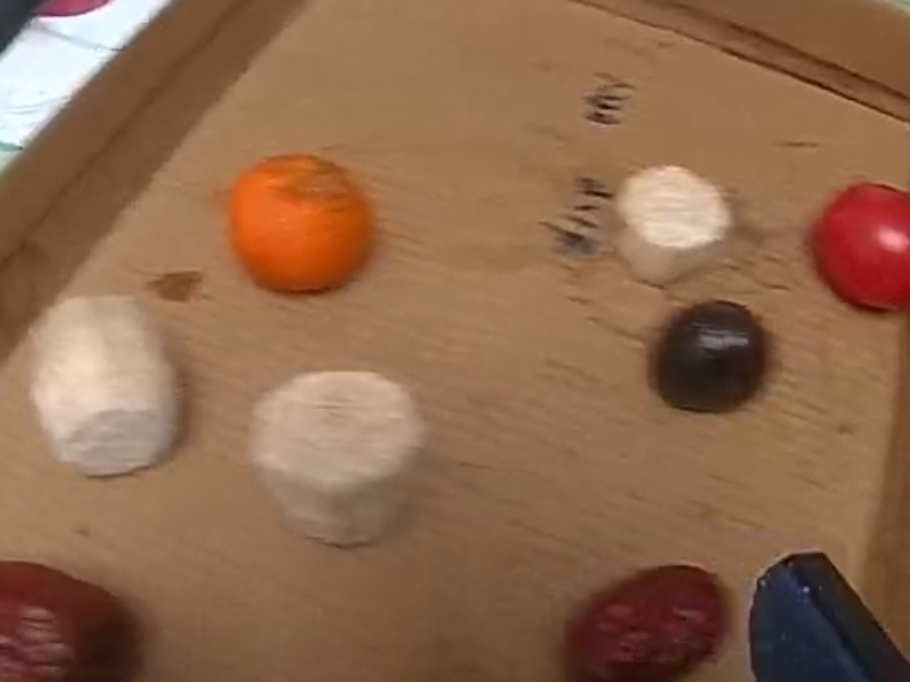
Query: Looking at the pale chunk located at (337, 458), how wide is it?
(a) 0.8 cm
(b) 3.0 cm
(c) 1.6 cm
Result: (b)
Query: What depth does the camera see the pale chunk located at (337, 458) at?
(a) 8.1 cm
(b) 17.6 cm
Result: (b)
